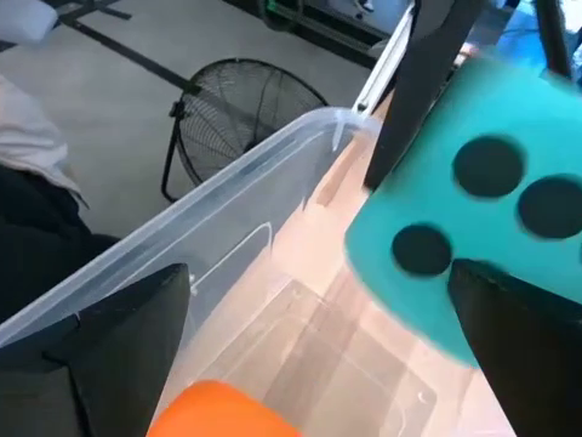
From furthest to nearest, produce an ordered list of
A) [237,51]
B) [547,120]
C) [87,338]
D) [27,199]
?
[237,51], [27,199], [547,120], [87,338]

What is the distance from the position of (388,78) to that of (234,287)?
0.296 metres

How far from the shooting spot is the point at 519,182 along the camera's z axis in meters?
0.097

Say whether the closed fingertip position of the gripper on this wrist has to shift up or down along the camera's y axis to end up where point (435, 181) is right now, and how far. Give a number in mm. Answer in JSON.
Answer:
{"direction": "up", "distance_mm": 28}

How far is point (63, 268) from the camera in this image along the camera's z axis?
445 mm

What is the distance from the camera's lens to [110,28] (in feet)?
6.156

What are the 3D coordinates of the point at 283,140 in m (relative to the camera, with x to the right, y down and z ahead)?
(-0.004, -0.037, 0.190)

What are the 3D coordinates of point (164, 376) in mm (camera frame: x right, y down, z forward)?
(-29, 36, 91)

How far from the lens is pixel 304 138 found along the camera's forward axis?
195mm

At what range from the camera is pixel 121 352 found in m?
0.072

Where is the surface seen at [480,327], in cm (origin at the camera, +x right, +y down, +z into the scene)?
(4.5, 2.6, 9.3)

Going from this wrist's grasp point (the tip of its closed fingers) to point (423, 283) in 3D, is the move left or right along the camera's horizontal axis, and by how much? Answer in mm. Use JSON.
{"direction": "right", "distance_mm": 27}

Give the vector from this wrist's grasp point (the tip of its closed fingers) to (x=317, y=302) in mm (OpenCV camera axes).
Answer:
(9, 47, 199)

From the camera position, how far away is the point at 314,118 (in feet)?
0.665

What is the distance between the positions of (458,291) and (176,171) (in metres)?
1.296

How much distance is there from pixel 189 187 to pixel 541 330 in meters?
1.319

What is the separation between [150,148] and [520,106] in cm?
148.7

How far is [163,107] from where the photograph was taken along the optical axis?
1.596m

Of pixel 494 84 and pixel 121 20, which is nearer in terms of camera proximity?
pixel 494 84

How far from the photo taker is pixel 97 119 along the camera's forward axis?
1.493 meters

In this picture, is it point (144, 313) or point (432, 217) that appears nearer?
point (144, 313)

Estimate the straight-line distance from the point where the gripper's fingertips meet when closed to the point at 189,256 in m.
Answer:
0.083

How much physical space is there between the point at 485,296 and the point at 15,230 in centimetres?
52.1

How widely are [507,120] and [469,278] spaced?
39 millimetres

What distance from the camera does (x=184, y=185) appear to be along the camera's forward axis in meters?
1.325

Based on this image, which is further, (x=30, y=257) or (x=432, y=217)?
(x=30, y=257)

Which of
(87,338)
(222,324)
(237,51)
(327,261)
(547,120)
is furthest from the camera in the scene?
(237,51)
